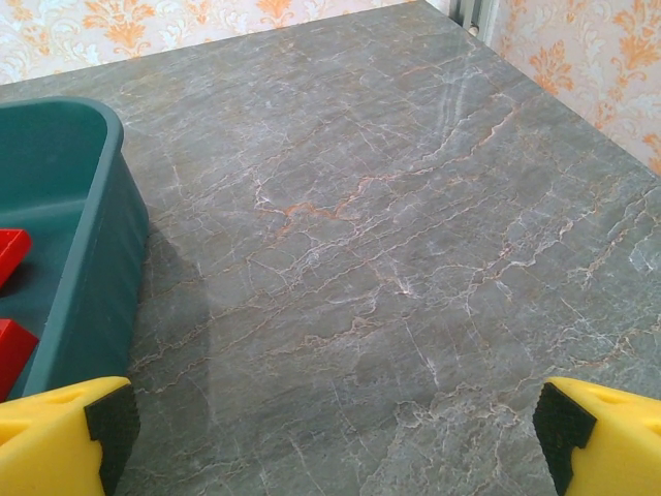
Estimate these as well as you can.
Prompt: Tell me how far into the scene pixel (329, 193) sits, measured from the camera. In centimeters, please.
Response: 24.2

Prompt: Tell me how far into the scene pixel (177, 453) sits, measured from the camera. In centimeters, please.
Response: 15.3

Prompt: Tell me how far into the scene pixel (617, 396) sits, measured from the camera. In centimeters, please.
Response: 7.9

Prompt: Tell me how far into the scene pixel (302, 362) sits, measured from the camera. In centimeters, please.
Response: 17.4

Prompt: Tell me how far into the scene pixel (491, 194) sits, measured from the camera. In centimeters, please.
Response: 23.2

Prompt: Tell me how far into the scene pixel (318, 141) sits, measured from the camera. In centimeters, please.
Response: 27.6

